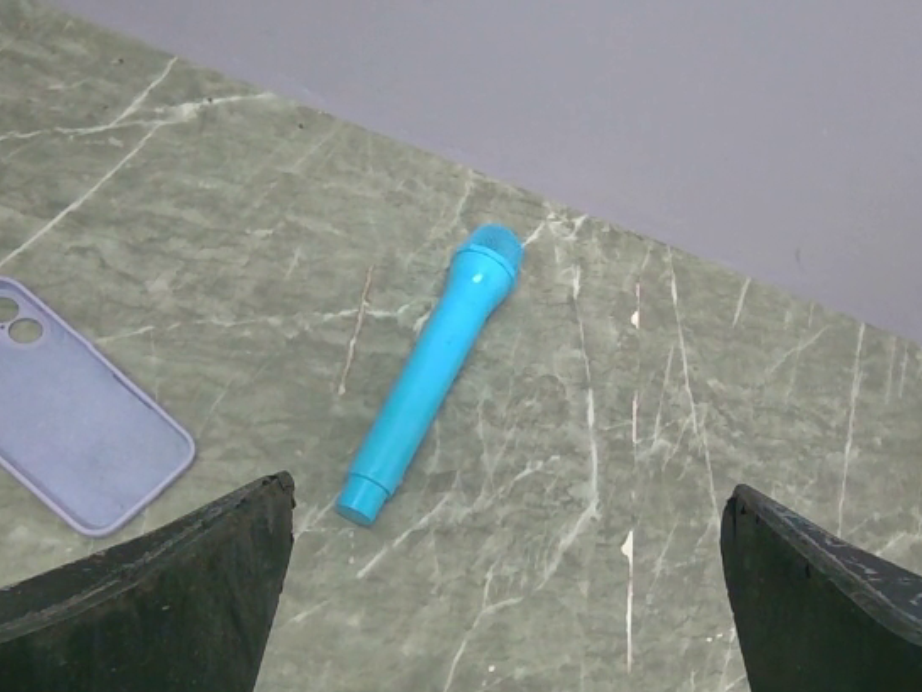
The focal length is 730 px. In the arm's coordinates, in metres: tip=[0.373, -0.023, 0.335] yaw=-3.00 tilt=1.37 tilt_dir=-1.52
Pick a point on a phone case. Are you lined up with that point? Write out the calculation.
Phone case: at (38, 403)
Going straight down, the gripper lands at: (276, 668)
Offset right in the picture ≈ -0.150 m
Offset up in the picture ≈ 0.129 m
Picture right, in the arm's axes = (cos(yaw), sin(yaw)) = (cos(-3.00), sin(-3.00)) = (-0.990, -0.141)
Picture up, in the arm's axes = (-sin(yaw), cos(yaw)) = (0.141, -0.990)
Move = offset right * picture right + offset up * picture up = -0.150 * (-0.990, -0.141) + 0.129 * (0.141, -0.990) = (0.167, -0.107) m
Goal = tip + move = (0.373, -0.023) + (0.167, -0.107) = (0.540, -0.130) m
Distance to move = sqrt(0.167^2 + (-0.107)^2) = 0.198 m
Lined up (within 0.02 m)? 0.198 >= 0.02, so no
